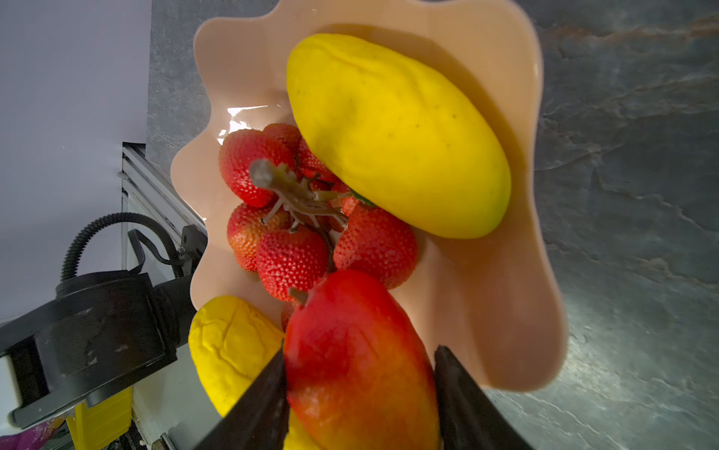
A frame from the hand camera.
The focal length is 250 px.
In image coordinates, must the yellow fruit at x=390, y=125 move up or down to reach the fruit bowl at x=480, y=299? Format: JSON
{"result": "down"}
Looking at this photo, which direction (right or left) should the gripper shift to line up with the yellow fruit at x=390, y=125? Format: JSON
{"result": "right"}
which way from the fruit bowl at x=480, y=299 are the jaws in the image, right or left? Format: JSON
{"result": "left"}
